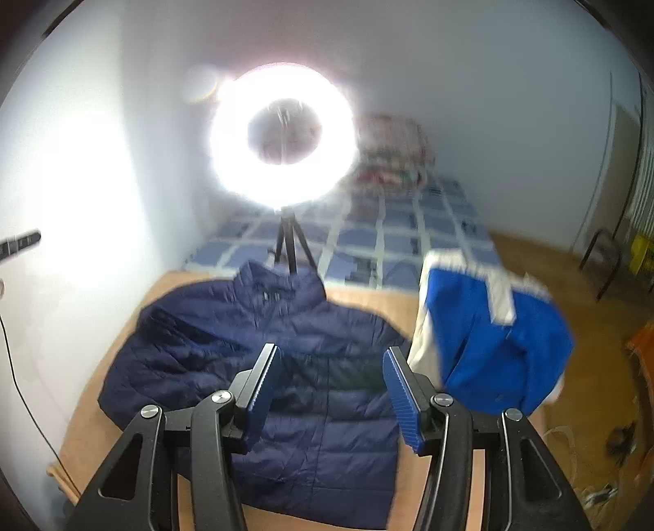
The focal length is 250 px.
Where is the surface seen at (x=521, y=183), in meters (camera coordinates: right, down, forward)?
(1.198, -0.624, 1.144)

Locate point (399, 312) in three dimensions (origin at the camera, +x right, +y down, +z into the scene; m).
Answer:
(0.152, 0.061, 0.527)

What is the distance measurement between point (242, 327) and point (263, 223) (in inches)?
19.47

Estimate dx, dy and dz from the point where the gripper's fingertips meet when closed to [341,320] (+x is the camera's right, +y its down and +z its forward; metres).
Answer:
(0.023, 0.035, 0.361)

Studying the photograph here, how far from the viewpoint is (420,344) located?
1.233 feet

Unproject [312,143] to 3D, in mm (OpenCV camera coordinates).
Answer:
(-35, -296, 478)

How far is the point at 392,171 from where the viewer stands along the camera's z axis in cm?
95.7

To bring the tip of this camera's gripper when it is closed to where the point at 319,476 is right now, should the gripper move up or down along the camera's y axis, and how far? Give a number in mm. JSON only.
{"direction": "down", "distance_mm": 208}

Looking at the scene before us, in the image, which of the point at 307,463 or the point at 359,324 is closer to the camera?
the point at 307,463

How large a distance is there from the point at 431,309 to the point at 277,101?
0.495 meters

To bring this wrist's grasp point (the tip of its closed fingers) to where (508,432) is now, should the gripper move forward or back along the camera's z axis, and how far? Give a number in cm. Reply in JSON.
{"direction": "back", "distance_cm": 7.6}

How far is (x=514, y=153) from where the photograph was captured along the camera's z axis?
104.8 cm

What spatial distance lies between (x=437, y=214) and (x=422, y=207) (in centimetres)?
7.0

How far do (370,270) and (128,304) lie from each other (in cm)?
70.6

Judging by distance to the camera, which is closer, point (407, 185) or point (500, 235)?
point (407, 185)

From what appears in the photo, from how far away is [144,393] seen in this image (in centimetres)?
31.8

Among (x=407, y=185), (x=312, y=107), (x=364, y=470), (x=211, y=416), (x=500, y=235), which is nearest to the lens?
(x=211, y=416)

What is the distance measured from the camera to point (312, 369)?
380 millimetres

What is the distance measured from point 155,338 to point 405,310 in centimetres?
54.5

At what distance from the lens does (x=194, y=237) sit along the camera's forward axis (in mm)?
823

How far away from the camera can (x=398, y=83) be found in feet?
3.290

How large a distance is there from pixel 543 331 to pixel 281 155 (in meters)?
0.632

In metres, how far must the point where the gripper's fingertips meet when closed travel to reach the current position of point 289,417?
0.255

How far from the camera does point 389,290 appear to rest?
0.595m

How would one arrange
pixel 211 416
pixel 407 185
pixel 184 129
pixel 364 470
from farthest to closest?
pixel 407 185
pixel 184 129
pixel 364 470
pixel 211 416

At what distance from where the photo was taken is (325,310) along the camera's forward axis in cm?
51.1

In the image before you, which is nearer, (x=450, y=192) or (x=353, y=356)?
(x=353, y=356)
